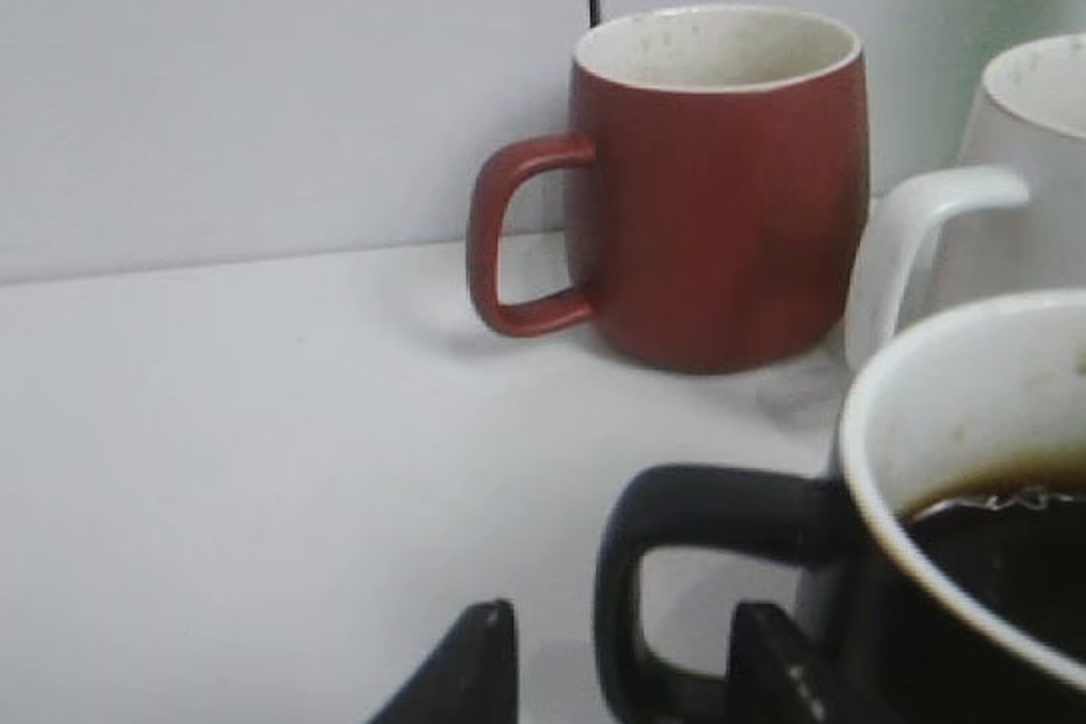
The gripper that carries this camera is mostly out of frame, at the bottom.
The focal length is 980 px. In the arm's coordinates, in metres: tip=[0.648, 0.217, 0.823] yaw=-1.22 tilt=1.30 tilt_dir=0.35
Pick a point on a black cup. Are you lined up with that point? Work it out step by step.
Black cup: pixel (1047, 625)
Going straight down, the gripper lands: below the picture
Offset right in the picture ~ 0.063 m
Offset up in the picture ~ 0.024 m
Picture right, in the arm's axes = (cos(yaw), sin(yaw)) = (cos(-1.22), sin(-1.22)) = (0.344, -0.939)
Picture up, in the arm's axes = (-sin(yaw), cos(yaw)) = (0.939, 0.344)
Move = offset right * picture right + offset up * picture up = 0.063 * (0.344, -0.939) + 0.024 * (0.939, 0.344) = (0.044, -0.051) m
Target = tip + move = (0.648, 0.217) + (0.044, -0.051) = (0.692, 0.166) m
Length of the move = sqrt(0.044**2 + (-0.051)**2) = 0.067 m
Lined up (within 0.02 m)? 0.067 >= 0.02, so no
